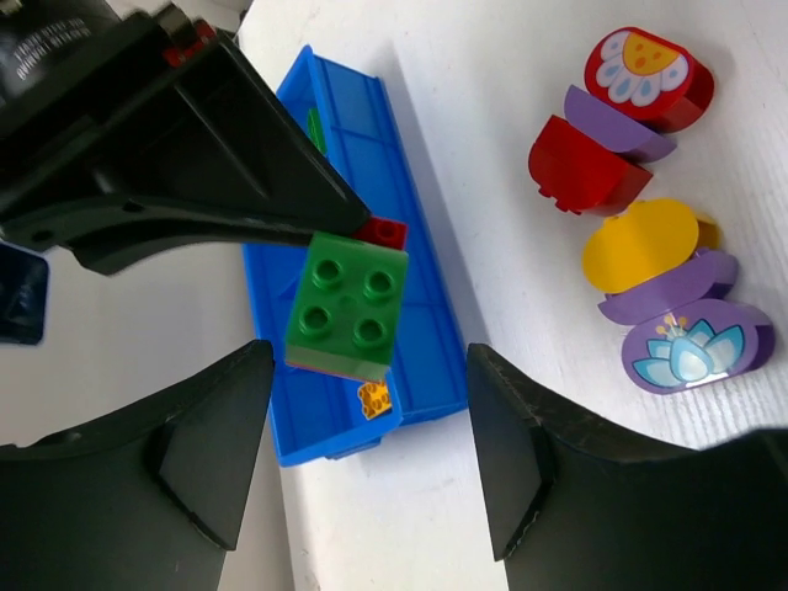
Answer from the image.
How big is the sideways gap from the hand to the green brick at (351, 289), and which way? Answer in cm. Use signs: + is left. 0.5
Along the gripper's pointing direction, how far is the fingertip plane from the green brick at (351, 289)? Answer in cm. 1.5
